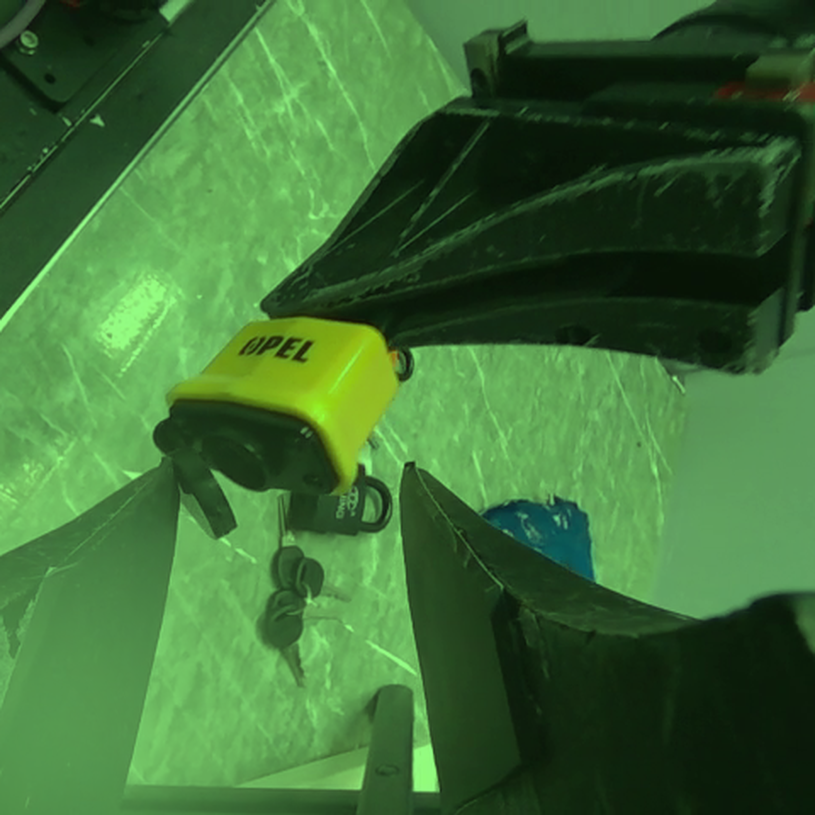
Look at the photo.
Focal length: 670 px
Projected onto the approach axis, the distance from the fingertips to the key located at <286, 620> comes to 92 millimetres.
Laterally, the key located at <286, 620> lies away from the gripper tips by 11 millimetres left.
